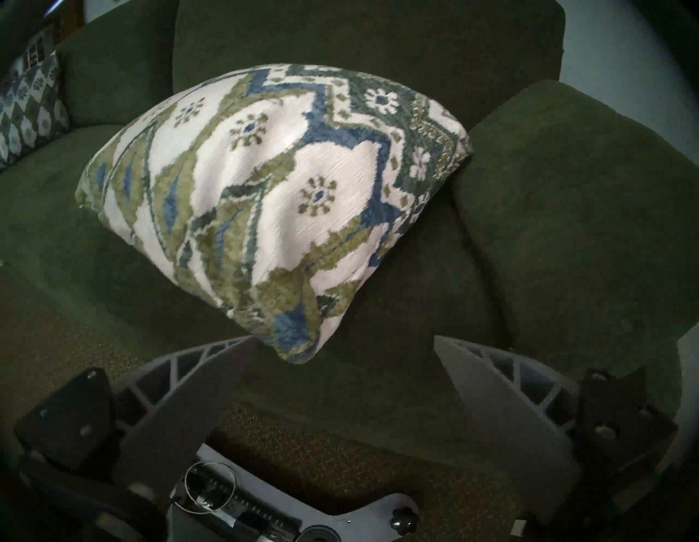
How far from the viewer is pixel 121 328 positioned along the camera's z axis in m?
0.355

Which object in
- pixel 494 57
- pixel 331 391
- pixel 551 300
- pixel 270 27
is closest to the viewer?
pixel 551 300

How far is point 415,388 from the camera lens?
11.54 inches

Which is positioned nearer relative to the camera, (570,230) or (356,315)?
(570,230)

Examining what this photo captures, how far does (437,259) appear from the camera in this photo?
37.9cm

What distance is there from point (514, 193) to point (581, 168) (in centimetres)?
7.8

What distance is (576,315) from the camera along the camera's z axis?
0.189 metres

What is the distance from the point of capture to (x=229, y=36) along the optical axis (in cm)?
55.3

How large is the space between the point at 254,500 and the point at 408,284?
0.589 meters

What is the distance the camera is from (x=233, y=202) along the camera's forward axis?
0.191 metres

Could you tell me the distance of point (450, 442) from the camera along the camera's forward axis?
27.9 centimetres

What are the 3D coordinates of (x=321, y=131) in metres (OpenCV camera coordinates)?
(-0.019, -0.113, 0.213)

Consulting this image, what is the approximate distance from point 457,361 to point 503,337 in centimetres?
26.3

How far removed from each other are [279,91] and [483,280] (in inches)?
13.14

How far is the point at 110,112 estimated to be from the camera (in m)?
0.713

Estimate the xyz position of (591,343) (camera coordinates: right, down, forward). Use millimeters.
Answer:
(191, 58, 173)

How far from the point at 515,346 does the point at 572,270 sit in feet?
0.286

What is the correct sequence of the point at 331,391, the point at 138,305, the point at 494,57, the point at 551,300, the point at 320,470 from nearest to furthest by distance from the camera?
the point at 551,300
the point at 331,391
the point at 138,305
the point at 494,57
the point at 320,470

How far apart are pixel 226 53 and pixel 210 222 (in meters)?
0.660

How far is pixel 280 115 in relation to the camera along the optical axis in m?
0.211

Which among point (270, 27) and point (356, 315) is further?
point (270, 27)

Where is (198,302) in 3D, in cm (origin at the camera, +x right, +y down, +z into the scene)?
(-20.0, 4.5, 34.9)

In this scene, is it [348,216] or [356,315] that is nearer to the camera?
[348,216]
